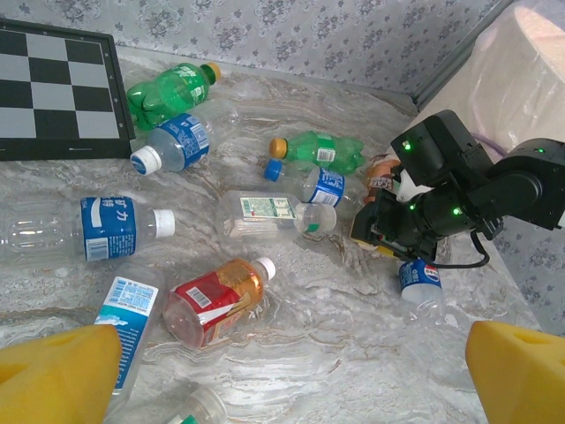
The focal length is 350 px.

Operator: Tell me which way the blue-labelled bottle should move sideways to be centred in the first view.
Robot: Right
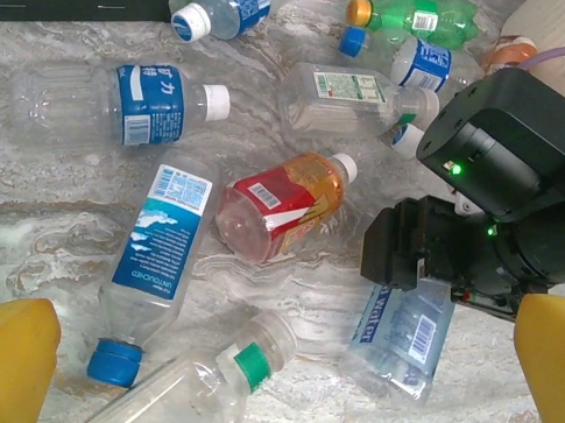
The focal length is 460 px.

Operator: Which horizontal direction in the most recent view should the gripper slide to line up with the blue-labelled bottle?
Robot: Left
